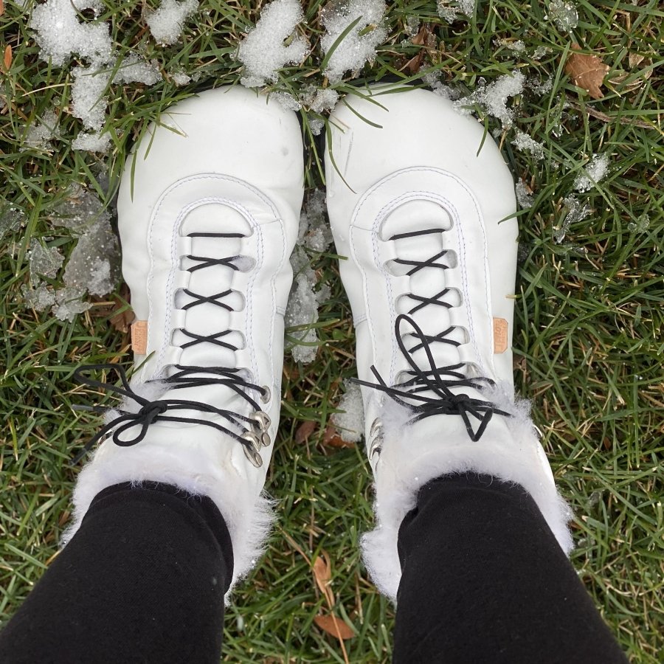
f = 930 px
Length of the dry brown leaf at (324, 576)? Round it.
about 3 cm
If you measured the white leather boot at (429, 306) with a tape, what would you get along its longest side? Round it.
about 28 cm
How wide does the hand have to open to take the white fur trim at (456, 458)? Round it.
about 9 cm
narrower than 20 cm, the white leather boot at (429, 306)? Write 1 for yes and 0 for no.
1
